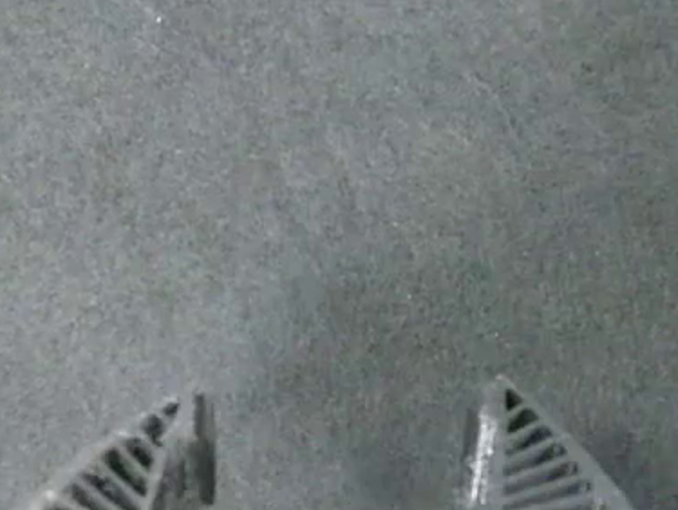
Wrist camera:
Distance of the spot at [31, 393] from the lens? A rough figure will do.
6 inches
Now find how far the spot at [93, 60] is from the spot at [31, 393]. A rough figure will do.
3 inches
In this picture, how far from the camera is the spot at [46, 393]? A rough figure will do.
6 inches
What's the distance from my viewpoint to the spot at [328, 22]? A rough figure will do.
7 inches
